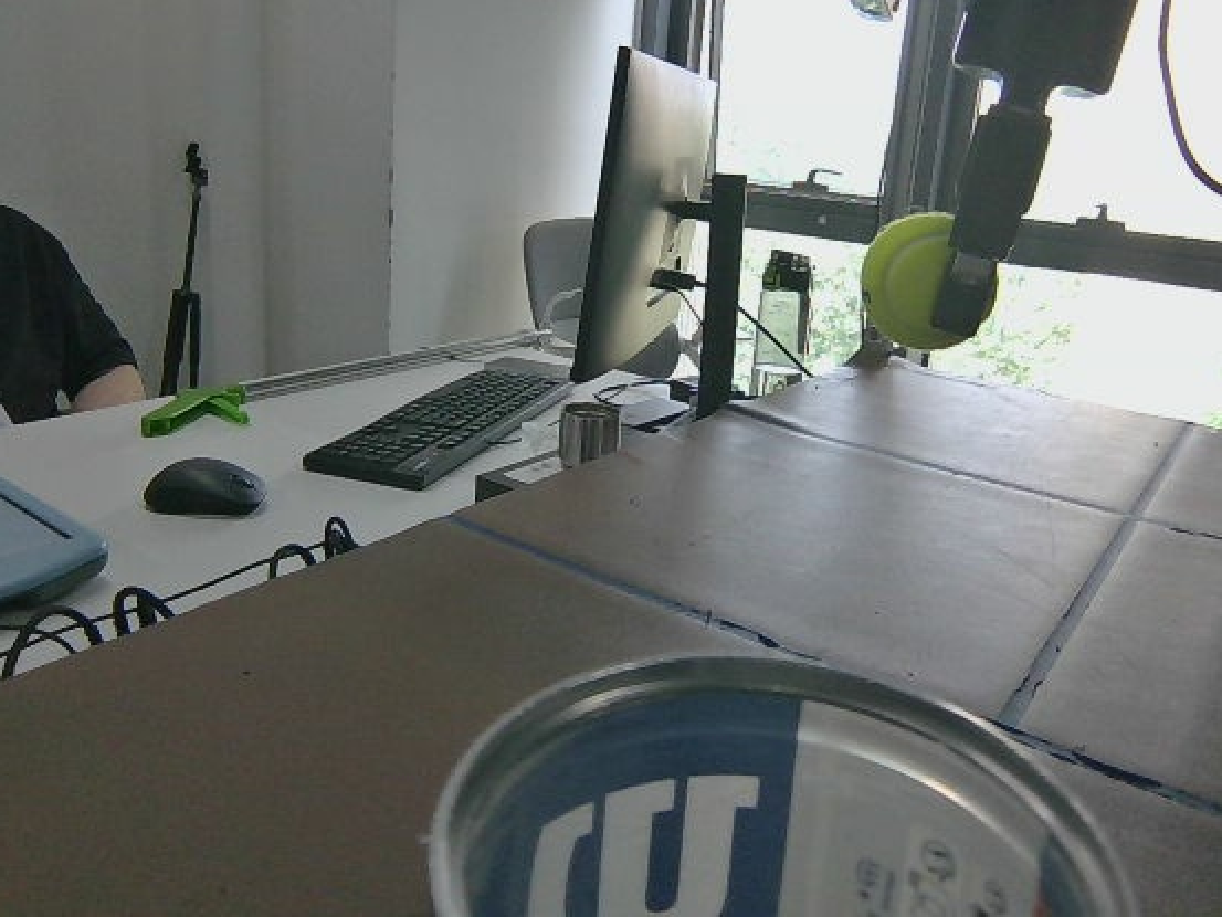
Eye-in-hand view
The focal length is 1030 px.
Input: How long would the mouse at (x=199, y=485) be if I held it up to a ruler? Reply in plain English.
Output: Along its longest axis, the mouse at (x=199, y=485) measures 102 mm.
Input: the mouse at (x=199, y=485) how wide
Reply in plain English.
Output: The mouse at (x=199, y=485) is approximately 54 mm in width.
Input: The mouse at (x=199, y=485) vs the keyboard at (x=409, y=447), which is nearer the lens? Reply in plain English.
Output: Comparing the mouse at (x=199, y=485) with the keyboard at (x=409, y=447), the nearer to the camera is the mouse.
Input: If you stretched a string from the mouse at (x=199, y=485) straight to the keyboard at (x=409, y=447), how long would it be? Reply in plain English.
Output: The straight-line distance between the mouse at (x=199, y=485) and the keyboard at (x=409, y=447) is 232 mm.
